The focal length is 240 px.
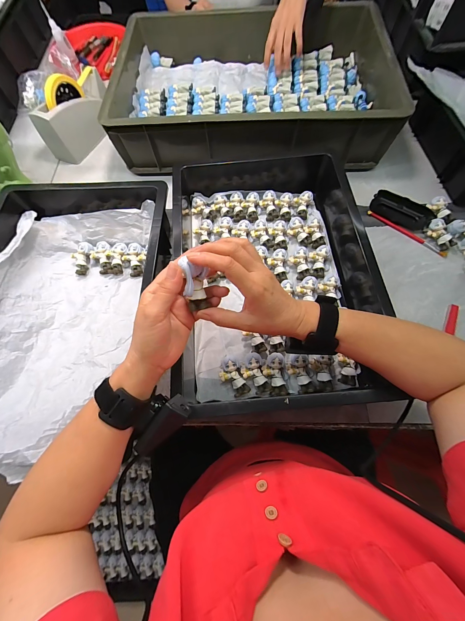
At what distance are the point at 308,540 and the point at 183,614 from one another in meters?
0.103

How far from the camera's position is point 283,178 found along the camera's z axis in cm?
51.2

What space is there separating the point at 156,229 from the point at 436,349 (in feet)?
1.302

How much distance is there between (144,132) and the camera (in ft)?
1.520

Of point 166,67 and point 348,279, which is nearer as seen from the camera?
point 348,279

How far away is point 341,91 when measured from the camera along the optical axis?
53.9 centimetres

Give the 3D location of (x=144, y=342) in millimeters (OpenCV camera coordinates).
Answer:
(-84, 31, 235)

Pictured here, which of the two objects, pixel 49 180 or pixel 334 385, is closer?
pixel 334 385

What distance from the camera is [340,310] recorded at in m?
0.290

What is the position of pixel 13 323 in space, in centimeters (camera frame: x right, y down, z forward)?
(-34.7, 2.0, 38.8)

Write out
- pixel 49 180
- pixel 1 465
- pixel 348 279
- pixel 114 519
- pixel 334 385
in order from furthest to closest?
pixel 114 519
pixel 49 180
pixel 348 279
pixel 334 385
pixel 1 465

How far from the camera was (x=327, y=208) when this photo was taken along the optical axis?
49.3 centimetres

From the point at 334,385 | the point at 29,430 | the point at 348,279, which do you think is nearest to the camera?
the point at 29,430

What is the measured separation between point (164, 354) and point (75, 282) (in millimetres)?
301

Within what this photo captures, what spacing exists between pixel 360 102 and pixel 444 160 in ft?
0.715

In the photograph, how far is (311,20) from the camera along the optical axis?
0.532 meters

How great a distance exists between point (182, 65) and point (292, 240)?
0.569 meters

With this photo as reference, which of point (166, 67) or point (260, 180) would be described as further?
point (166, 67)

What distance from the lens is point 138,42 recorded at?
565mm

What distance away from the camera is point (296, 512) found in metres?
0.221

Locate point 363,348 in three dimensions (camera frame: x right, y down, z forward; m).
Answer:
(0.144, 0.042, 0.270)

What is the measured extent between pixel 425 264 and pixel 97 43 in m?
1.030

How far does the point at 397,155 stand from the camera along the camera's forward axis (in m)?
0.516
